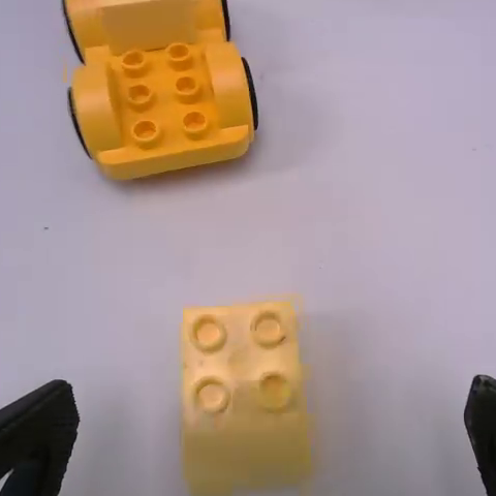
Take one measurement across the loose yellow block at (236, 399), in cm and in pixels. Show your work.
True size ≈ 3.1 cm
Edge pixels: (181, 404), (304, 393)
Size in pixels = √((304 - 181)² + (404 - 393)²) = 123 px
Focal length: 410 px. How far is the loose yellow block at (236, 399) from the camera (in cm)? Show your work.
Depth = focal length · true size / size in pixels = 410 · 3.1 / 123 = 10.3 cm
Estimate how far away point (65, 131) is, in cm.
15.8
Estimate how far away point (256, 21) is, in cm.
18.4
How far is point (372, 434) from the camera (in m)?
0.119
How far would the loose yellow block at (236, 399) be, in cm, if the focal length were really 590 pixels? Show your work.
Depth = focal length · true size / size in pixels = 590 · 3.1 / 123 = 14.9 cm
